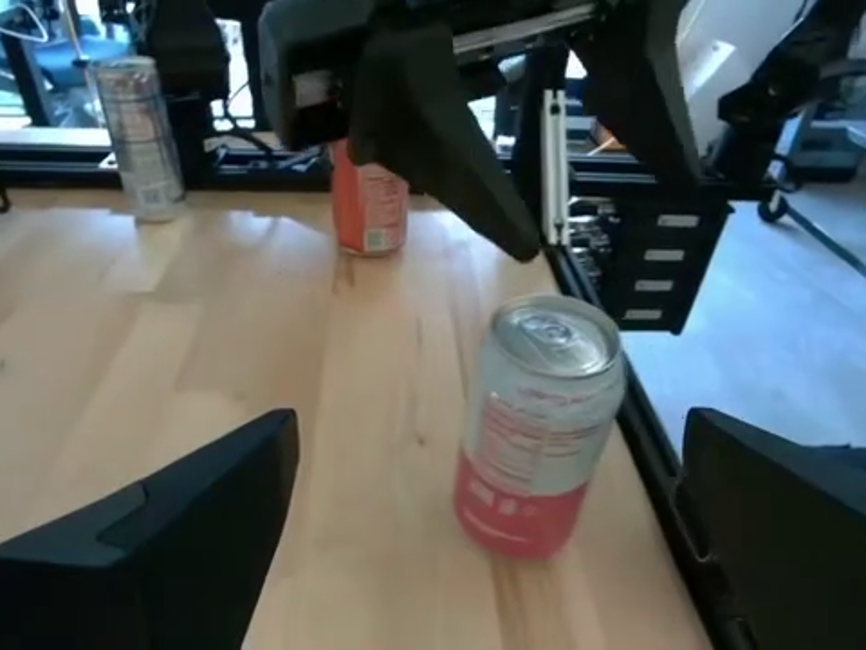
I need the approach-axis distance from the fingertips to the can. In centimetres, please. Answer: 10.5 cm
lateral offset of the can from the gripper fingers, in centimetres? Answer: Right: 3.4 cm
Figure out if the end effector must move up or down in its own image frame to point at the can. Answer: Down
